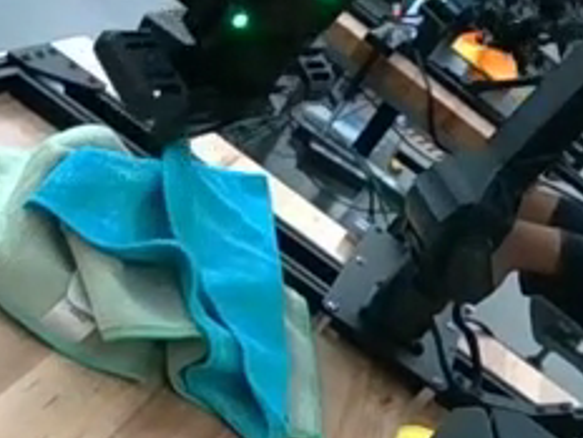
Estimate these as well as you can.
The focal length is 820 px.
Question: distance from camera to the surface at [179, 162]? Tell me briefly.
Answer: Depth: 60.8 centimeters.

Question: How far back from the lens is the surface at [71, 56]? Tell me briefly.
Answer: Approximately 76.4 centimeters.

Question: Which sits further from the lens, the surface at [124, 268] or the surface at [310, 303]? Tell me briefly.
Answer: The surface at [310, 303], by depth.

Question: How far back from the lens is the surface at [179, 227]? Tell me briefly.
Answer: 55.5 centimeters or so.

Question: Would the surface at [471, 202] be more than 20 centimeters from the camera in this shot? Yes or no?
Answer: yes

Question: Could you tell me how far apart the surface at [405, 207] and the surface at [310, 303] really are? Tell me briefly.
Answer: Roughly 11.1 centimeters in a straight line.

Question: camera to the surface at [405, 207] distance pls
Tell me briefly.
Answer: Somewhere near 65.2 centimeters.

